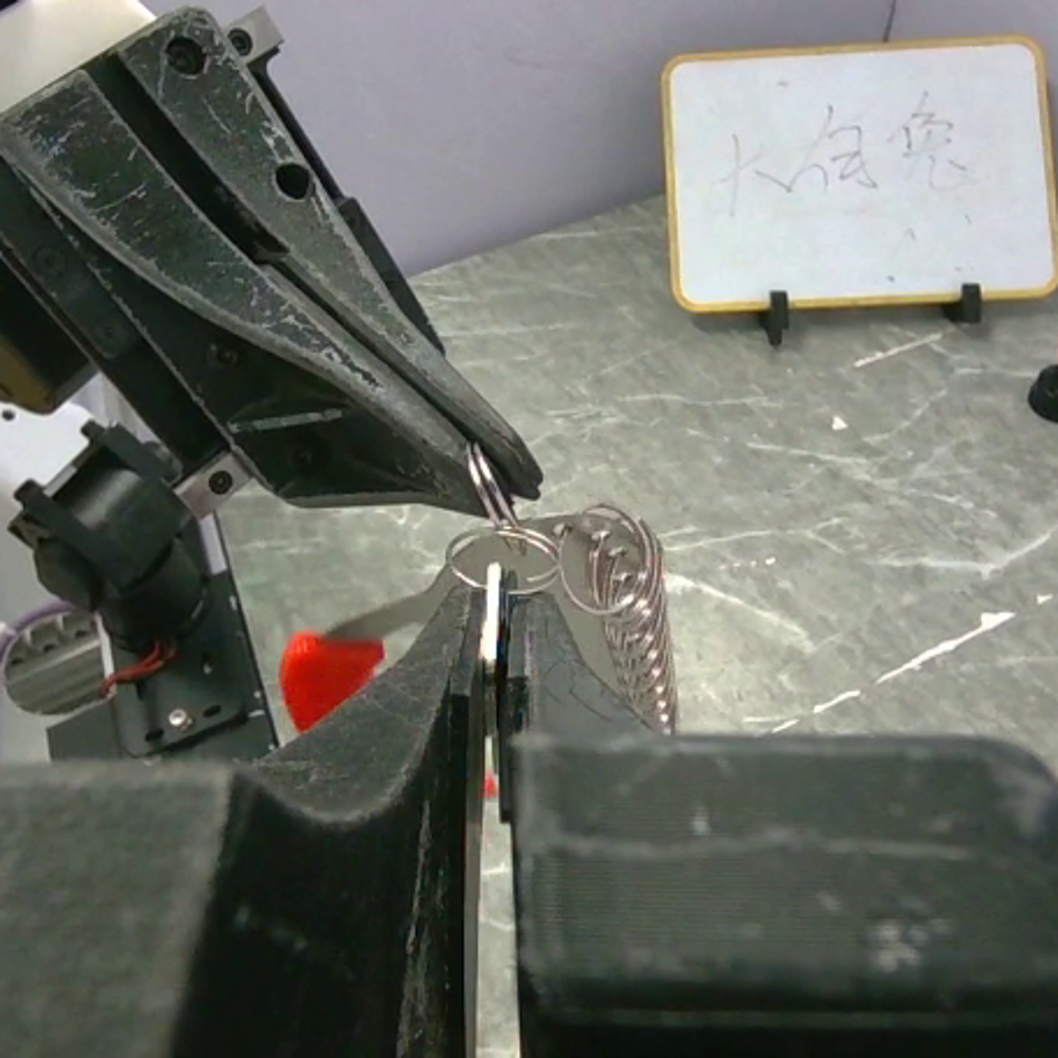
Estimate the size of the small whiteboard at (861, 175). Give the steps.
True size: about 29.8 cm
Edges: (669, 186), (1052, 165)
Apparent size = sqrt((1052 - 669)^2 + (186 - 165)^2) = 384 px
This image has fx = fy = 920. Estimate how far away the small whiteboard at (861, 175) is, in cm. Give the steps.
Distance from the camera = focal length * true size / apparent size = 920 * 29.8 / 384 = 71.4 cm
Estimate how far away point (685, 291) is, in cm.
71.3
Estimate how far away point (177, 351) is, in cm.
20.1
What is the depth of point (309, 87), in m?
0.681
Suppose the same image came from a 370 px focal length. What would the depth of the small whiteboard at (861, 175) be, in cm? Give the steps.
Distance from the camera = focal length * true size / apparent size = 370 * 29.8 / 384 = 28.7 cm
